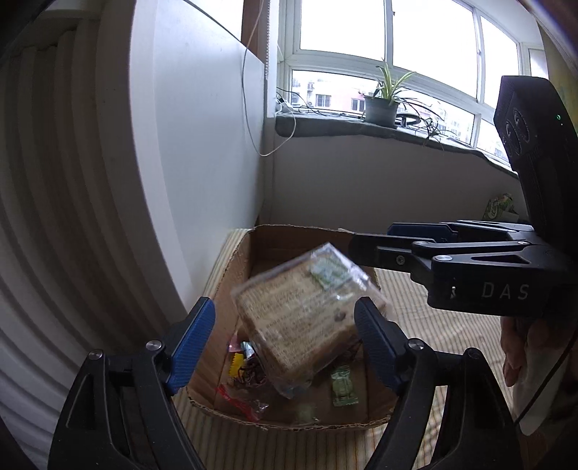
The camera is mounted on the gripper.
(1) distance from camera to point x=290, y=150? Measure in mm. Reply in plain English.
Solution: In this image, the depth of point x=290, y=150 is roughly 741 mm.
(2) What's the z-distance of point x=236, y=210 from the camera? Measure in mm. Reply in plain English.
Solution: Point x=236, y=210 has a depth from the camera of 473 mm.
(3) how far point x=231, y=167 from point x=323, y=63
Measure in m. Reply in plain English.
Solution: Going straight from point x=231, y=167 to point x=323, y=63 covers 1.257 m.
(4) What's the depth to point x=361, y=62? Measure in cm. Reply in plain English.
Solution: In this image, the depth of point x=361, y=62 is roughly 104.9 cm.
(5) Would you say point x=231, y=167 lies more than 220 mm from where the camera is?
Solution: Yes.
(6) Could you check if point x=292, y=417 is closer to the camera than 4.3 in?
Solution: No.
